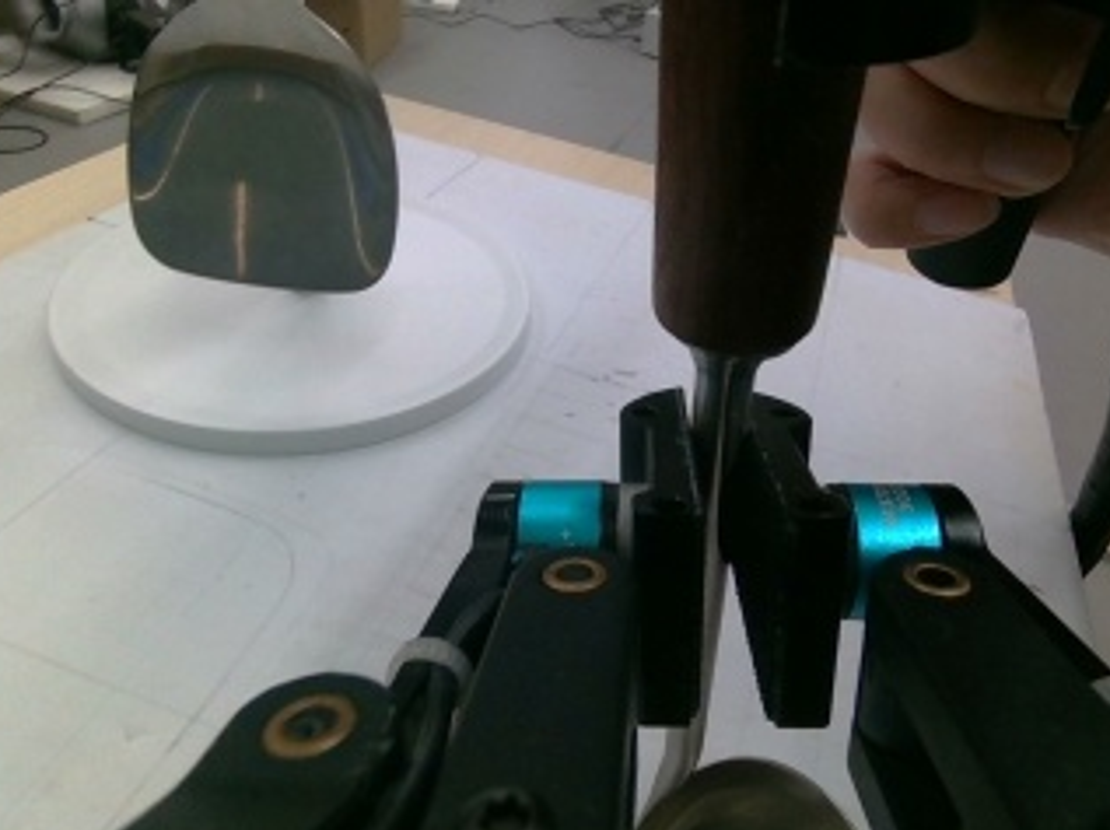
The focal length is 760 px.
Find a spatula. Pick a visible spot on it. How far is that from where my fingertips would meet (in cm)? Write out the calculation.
Where the fingertips would meet: at (698, 470), depth ≈ 11.4 cm
Spatula: at (264, 148), depth ≈ 24.8 cm
Ahead = object depth − fingertip depth = 24.8 − 11.4 = 13.4 cm
Right of the fingertips ≈ -13.1 cm
Down from the fingertips ≈ -9.7 cm
Distance = √(ahead² + right² + down²) = √(13.4² + (-13.1)² + (-9.7)²) = 21.1 cm
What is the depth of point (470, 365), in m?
0.334
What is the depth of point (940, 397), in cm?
39.2
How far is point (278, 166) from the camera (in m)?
0.252
